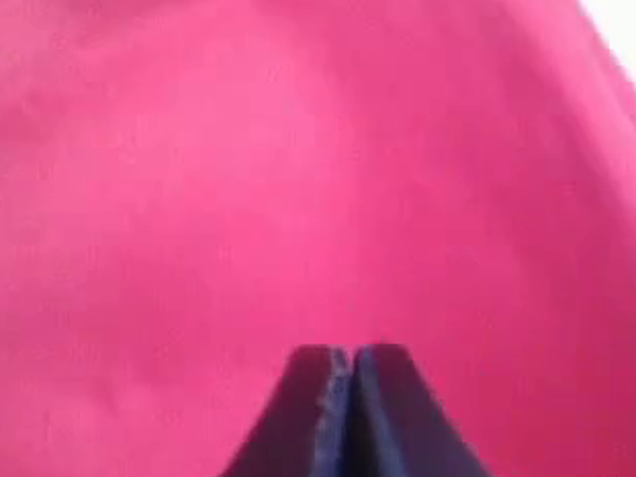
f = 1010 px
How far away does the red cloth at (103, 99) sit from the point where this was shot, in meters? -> 0.185
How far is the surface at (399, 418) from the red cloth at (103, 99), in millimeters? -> 108
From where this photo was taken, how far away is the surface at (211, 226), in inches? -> 7.2
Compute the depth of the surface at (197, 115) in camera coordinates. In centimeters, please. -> 18.7
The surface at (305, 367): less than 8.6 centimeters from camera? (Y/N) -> N
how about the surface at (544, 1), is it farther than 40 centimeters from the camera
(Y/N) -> N
